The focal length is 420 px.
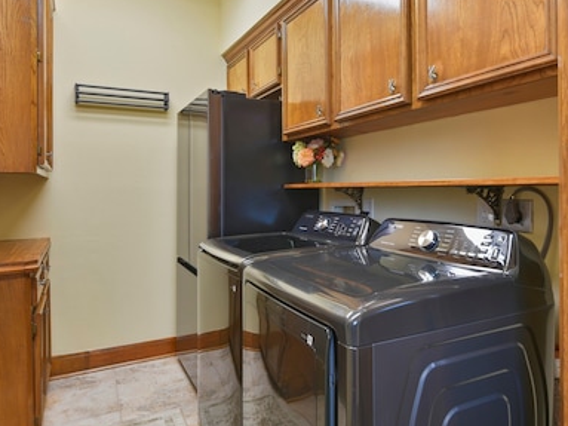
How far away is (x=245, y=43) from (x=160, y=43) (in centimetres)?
72

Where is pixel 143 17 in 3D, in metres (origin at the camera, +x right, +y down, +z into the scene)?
(-1.06, -1.48, 3.14)

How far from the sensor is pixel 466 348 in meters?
1.06

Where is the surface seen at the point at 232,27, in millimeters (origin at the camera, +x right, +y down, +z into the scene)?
(-387, -1397, 3113)

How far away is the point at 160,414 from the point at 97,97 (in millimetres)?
2138

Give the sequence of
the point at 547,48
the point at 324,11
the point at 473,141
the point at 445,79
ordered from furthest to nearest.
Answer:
the point at 324,11, the point at 473,141, the point at 445,79, the point at 547,48

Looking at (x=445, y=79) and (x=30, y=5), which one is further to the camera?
(x=30, y=5)

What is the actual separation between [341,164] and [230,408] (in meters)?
1.33

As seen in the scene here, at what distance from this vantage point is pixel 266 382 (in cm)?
136

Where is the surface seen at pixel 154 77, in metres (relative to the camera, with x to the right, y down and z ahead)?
(-0.98, -1.04, 3.21)

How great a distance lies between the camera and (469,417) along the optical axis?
106 centimetres

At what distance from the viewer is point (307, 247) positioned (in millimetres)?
1806

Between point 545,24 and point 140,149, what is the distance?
2.79 meters

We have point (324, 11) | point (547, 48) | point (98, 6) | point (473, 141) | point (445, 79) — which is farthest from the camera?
point (98, 6)

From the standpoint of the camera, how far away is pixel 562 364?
869 millimetres

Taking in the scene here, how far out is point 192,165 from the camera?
276 cm

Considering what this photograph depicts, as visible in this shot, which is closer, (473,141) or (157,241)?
(473,141)

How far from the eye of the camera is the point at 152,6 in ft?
10.4

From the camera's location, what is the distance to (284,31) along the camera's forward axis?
92.3 inches

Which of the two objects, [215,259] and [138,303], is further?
[138,303]

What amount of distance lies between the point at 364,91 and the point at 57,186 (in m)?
2.30

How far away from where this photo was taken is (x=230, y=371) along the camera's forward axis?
5.56ft

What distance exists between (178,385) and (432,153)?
221 centimetres
